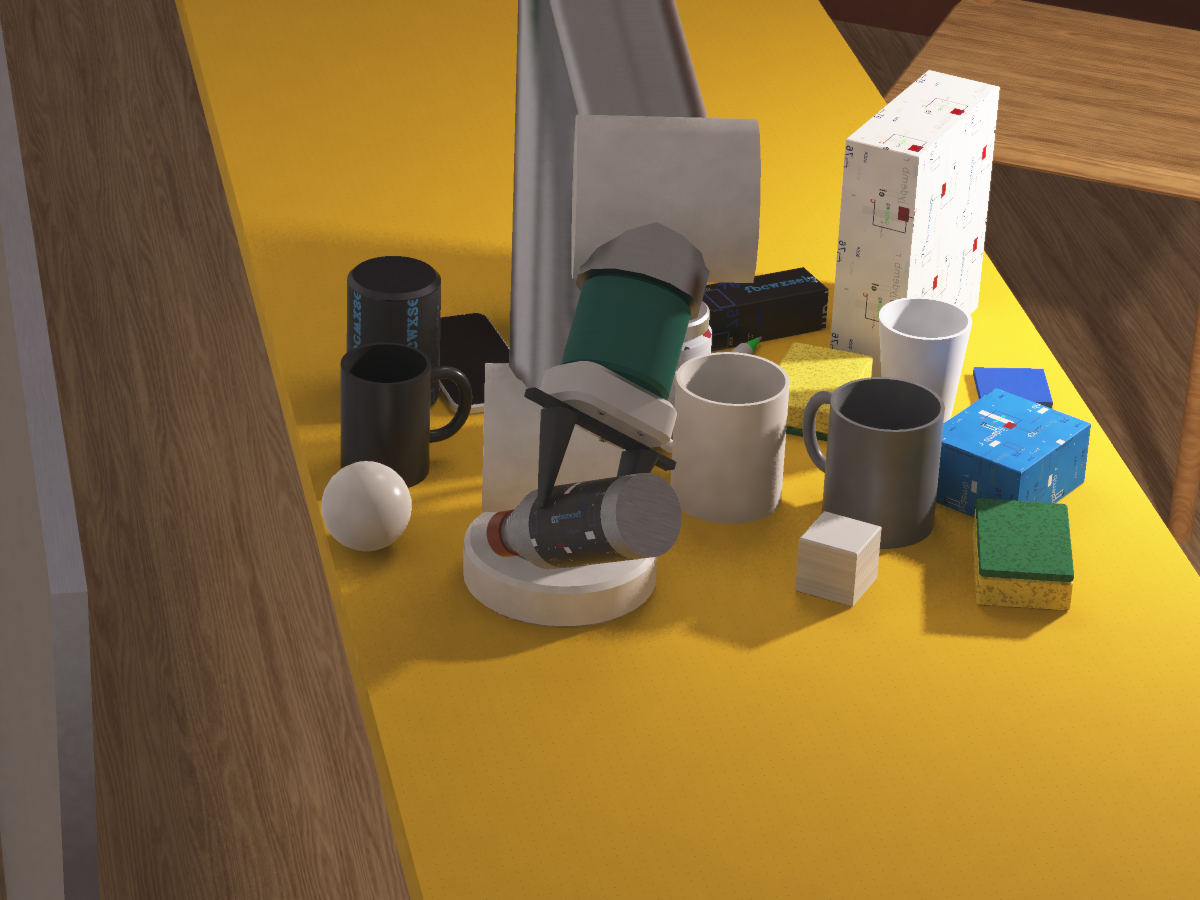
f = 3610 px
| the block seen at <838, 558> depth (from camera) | 263cm. |
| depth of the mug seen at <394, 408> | 273cm. |
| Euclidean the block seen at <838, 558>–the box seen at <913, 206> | 37cm. |
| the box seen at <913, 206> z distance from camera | 286cm. |
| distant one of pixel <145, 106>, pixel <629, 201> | Pixel <145, 106>. |
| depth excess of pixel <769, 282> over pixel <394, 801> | 60cm. |
